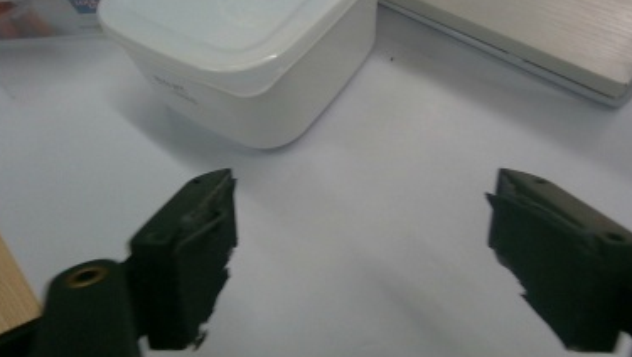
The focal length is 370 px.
The depth of the spot at pixel (498, 342) is 140 millimetres.
Measured from the camera, the spot at pixel (589, 145) is 177 millimetres away.
The spot at pixel (595, 98) is at a depth of 187 millimetres.
Measured from the camera, the closer of the spot at pixel (17, 73) and the spot at pixel (101, 154) is the spot at pixel (101, 154).
Along the camera's viewing axis, the spot at pixel (337, 298) is 157 millimetres out.
The estimated depth of the spot at pixel (595, 160) from the camera is 172 millimetres.
